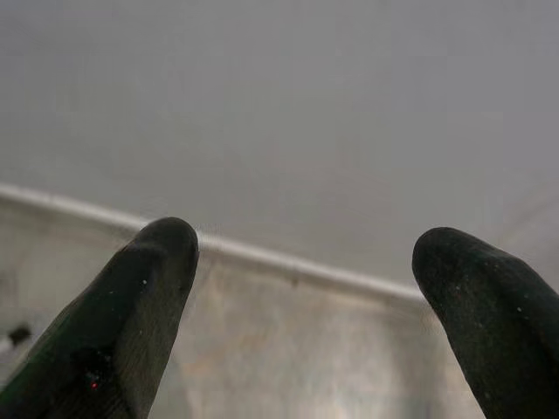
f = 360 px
Prompt: How far off is the white skirting strip at pixel (262, 255) from whoever took this picture? Roughly is fine. Spell it out.
Response: sixty-eight centimetres

Prompt: I'm trying to tell which is farther from the camera, point (320, 349) or point (365, 114).
Response: point (320, 349)

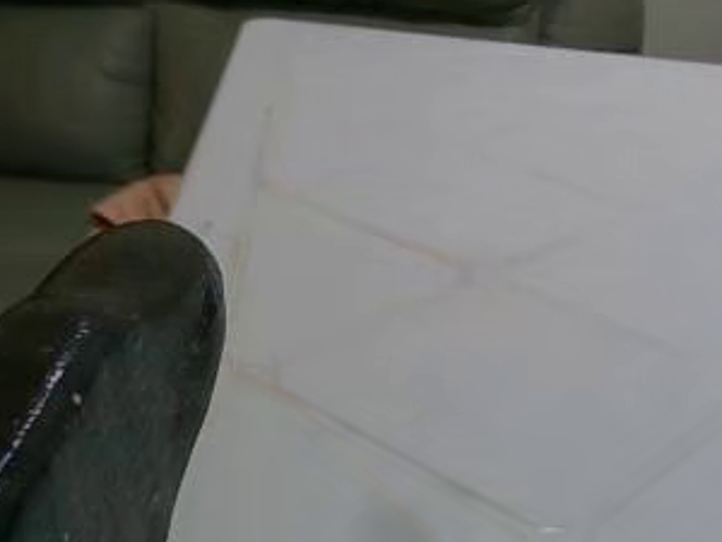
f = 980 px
Prompt: How far off is point (521, 511) from whoever took this picture? Roughly is fine. Spell it out.
Response: twenty-seven centimetres

Prompt: I'm trying to tell which is farther from the camera, point (148, 268) or point (559, 364).
Response: point (559, 364)

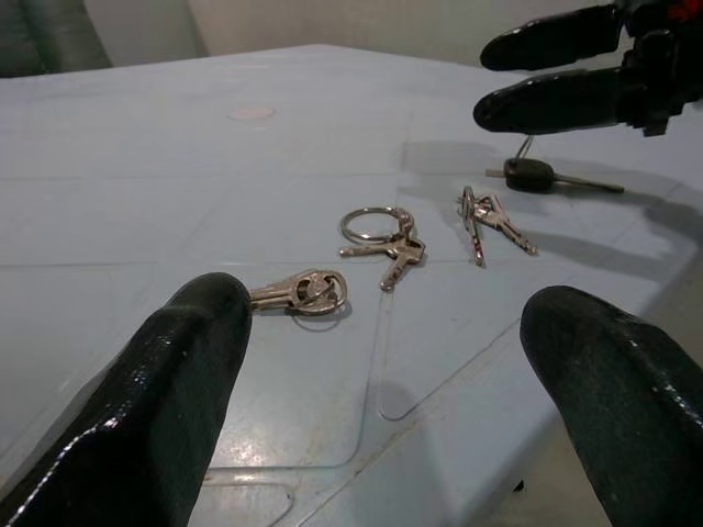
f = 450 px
Prompt: How far off is point (403, 181) from whoever took this picture? Roughly is fine. Spell it out.
Response: thirty-one centimetres

Prompt: I'm trying to tell which is farther from the camera, the black-headed car key at pixel (535, 175) or point (254, 283).
Response: the black-headed car key at pixel (535, 175)

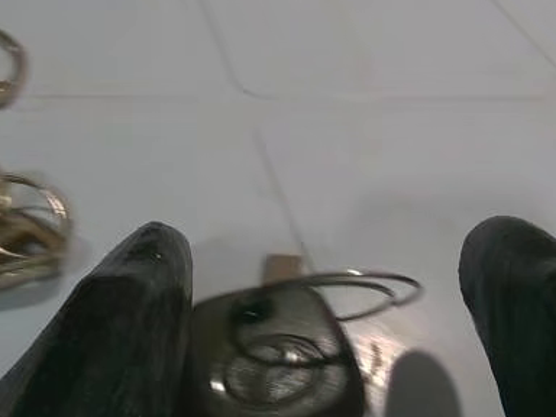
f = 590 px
Prompt: How far off is point (159, 284) from whoever took this picture? Roughly is fine. Spell it out.
Response: eight centimetres

Prompt: I'm trying to tell which is farther from the camera, point (178, 391) or point (139, 100).
Response: point (139, 100)

